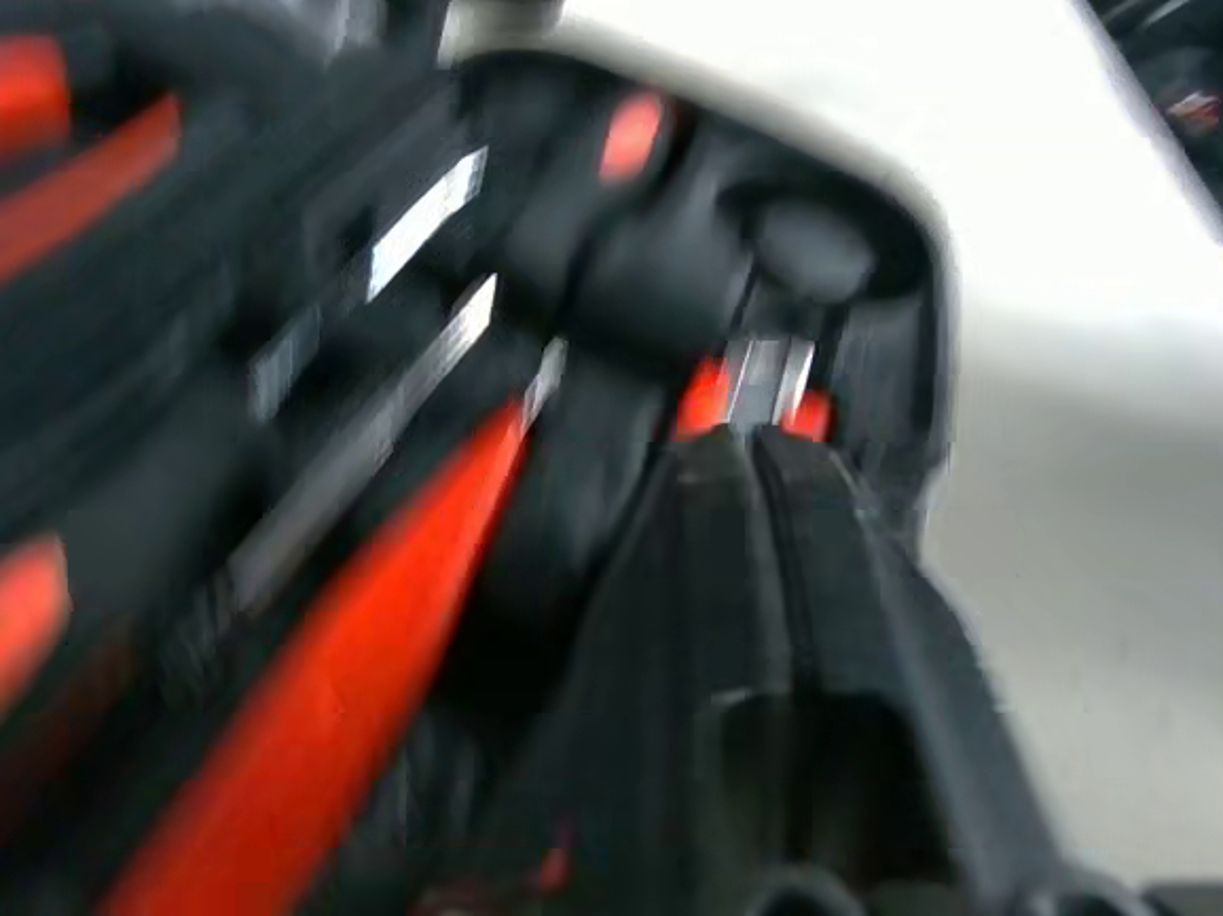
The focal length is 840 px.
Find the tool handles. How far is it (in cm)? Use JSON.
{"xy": [316, 707], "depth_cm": 10.6}
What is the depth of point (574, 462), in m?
0.148
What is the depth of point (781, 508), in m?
0.072
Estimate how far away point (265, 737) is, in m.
0.103
